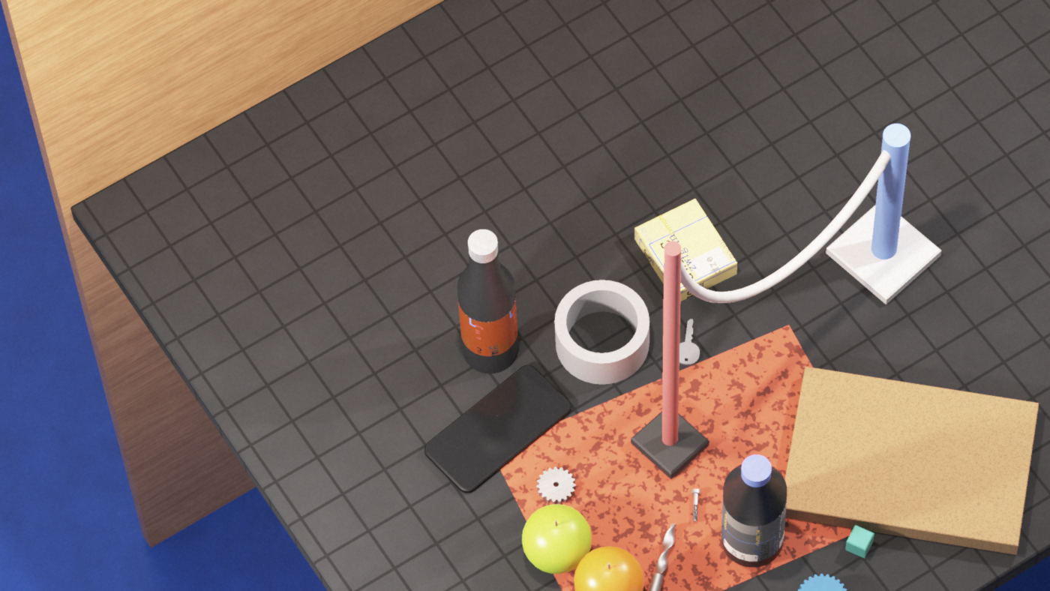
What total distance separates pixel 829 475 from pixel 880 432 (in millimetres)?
74

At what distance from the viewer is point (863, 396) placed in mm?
4049

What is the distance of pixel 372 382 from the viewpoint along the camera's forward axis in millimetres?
4099

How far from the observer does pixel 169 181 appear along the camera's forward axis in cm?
422.6

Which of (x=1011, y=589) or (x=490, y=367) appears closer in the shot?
(x=490, y=367)

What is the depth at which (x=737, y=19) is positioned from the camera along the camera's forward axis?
430.7cm

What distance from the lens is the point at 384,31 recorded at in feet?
14.13

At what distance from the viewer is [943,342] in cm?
410.4

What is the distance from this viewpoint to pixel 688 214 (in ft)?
13.64

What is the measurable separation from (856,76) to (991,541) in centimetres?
59.1

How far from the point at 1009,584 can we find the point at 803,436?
0.97 meters

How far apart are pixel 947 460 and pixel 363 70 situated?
80.1cm

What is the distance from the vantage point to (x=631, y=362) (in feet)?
13.35

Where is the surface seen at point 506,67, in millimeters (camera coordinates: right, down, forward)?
(-20, -253, 4285)

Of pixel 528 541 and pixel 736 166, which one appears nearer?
pixel 528 541

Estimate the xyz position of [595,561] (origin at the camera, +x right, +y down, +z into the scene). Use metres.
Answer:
(0.071, 0.271, 3.922)

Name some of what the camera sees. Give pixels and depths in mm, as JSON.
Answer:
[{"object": "bolt", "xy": [695, 506], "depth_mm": 4011}, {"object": "key", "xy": [688, 348], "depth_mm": 4105}]
